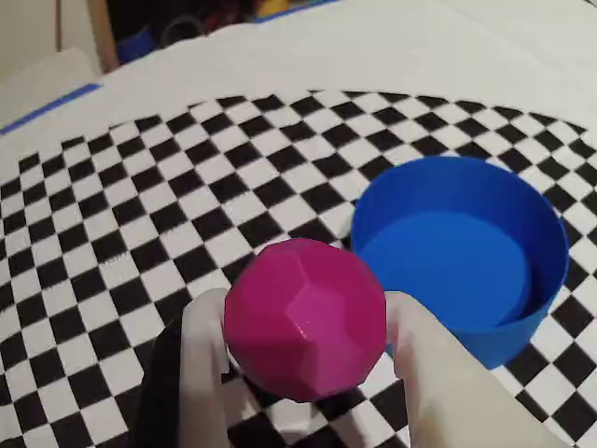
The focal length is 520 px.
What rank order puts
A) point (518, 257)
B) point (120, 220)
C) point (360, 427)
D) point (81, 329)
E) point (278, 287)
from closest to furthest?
point (278, 287)
point (360, 427)
point (81, 329)
point (518, 257)
point (120, 220)

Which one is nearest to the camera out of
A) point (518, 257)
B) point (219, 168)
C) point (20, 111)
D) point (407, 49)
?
point (518, 257)

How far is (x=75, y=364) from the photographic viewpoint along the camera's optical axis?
216mm

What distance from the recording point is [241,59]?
40.1 cm

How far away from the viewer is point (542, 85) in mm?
376

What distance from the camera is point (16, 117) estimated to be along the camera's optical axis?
0.749m

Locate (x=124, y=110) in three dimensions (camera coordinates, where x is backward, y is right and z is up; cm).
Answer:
(-35.9, -16.4, 8.5)

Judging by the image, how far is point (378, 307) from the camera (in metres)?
0.114

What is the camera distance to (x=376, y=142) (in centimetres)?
32.4

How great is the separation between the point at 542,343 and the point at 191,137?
9.98 inches

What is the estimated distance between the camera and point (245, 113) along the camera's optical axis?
0.347 meters

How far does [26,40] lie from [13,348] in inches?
38.14

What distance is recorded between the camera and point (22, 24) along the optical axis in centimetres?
84.6

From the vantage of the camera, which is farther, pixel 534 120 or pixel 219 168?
pixel 534 120

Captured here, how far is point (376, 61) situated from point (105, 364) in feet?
0.991

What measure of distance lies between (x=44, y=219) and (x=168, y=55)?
0.663 ft

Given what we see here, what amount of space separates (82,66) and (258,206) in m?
0.785

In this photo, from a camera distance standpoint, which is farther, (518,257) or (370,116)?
(370,116)

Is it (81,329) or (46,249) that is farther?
(46,249)

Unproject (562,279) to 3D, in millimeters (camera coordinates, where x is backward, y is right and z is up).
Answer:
(-199, 97, -26)

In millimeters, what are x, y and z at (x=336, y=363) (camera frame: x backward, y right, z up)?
(-106, 0, -31)

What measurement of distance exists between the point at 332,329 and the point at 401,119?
0.257 m

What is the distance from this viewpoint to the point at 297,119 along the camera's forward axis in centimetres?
34.2
